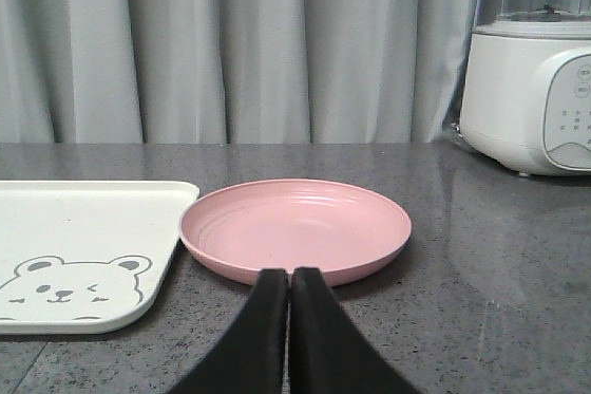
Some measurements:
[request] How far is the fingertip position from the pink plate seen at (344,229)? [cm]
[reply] 36.3 centimetres
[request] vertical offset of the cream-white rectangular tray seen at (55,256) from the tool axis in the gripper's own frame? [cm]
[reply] down by 14.6 centimetres
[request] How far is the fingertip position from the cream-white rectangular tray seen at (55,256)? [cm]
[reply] 37.1 centimetres
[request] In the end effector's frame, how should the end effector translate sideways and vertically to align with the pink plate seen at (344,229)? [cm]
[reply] right by 5.1 centimetres, down by 14.8 centimetres
